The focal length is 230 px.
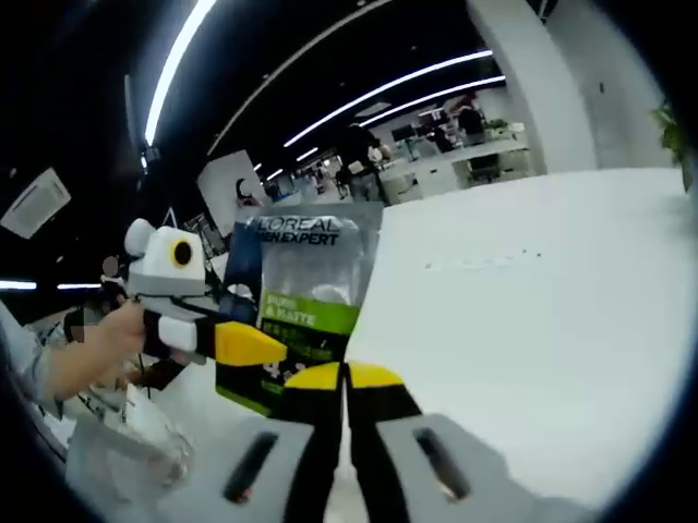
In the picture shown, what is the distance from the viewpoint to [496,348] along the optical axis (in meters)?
0.210

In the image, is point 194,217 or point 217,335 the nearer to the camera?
point 217,335

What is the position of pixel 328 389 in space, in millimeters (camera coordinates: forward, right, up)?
(83, -8, -53)

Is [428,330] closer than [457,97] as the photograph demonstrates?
Yes

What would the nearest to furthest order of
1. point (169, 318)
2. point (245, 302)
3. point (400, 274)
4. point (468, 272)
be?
1. point (169, 318)
2. point (245, 302)
3. point (468, 272)
4. point (400, 274)

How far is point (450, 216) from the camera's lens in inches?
24.63

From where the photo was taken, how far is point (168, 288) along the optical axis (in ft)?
0.494

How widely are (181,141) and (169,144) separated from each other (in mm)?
223

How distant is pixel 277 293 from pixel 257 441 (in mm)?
98

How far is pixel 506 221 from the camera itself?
0.446m

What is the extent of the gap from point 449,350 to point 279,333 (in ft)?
0.691

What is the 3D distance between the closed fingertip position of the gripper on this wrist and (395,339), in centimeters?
19.5

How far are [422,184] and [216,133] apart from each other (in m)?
3.457

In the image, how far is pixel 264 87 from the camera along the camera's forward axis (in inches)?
94.66

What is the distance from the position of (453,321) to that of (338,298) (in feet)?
0.737

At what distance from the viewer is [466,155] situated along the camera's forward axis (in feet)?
6.540

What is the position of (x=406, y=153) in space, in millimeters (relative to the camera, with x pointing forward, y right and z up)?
(4241, 1207, 2210)

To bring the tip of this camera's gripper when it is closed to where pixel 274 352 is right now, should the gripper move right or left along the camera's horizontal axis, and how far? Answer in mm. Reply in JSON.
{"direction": "left", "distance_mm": 53}

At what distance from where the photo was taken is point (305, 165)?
15.421 feet

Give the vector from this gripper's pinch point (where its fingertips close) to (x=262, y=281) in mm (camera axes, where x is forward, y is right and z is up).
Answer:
(13, -66, 42)

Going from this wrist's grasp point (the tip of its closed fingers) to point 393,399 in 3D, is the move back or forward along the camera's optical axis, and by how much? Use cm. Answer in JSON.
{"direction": "back", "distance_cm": 5.4}

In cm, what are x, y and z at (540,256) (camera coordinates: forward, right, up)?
(29.1, 33.2, 0.7)

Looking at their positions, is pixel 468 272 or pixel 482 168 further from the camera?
pixel 482 168

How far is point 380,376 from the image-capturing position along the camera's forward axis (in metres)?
0.092

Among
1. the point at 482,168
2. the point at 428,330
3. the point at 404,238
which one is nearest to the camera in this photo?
the point at 428,330

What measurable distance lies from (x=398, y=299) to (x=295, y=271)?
11.34 inches

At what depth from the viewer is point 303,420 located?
0.063 m
